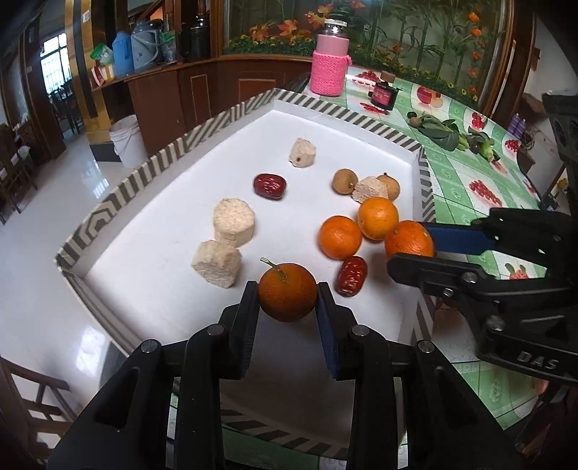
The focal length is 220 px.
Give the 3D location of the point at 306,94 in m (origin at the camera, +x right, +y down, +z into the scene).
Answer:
(0.043, -0.313, 0.417)

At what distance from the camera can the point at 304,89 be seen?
1.433 ft

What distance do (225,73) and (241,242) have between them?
1.373 m

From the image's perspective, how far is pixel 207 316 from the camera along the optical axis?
4.79 inches

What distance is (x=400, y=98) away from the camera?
1.584 feet

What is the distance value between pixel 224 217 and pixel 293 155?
108 mm

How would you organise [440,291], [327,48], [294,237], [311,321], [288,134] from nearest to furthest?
[440,291] < [311,321] < [294,237] < [288,134] < [327,48]

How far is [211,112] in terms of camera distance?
4.091ft

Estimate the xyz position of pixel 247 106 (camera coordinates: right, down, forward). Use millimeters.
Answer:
(-46, -155, 230)

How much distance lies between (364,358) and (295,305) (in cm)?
4.5

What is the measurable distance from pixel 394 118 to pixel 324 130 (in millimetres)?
235

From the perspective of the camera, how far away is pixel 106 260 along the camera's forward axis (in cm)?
12.6

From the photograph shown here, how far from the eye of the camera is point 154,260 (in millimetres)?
135

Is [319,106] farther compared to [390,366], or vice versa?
[319,106]

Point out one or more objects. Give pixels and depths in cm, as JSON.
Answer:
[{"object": "white tray", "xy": [231, 112], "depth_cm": 20.9}, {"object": "pink-sleeved bottle", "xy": [331, 68], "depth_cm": 36.4}, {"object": "green flowered tablecloth", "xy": [462, 180], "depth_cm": 26.8}, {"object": "stemmed orange", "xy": [285, 303], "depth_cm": 10.1}, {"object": "small dark box", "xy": [382, 94], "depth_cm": 39.4}]

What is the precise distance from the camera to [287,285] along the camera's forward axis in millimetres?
102

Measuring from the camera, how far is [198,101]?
113.4 cm

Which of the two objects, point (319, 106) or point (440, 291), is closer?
point (440, 291)
